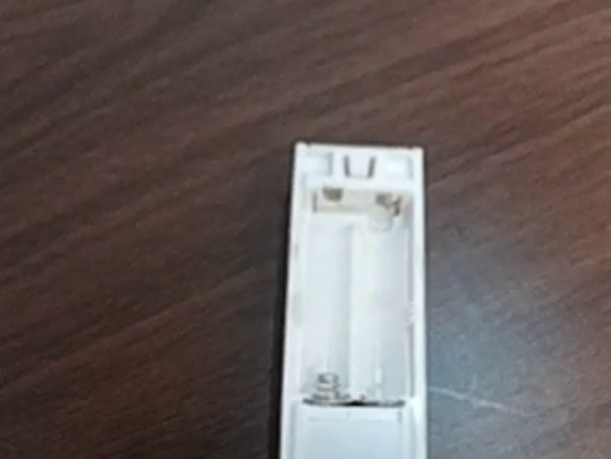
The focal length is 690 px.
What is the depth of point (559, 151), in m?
0.188
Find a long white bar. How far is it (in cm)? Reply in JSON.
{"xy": [353, 451], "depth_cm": 12.9}
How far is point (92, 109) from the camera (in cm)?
18.2
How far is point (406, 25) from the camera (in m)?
0.202
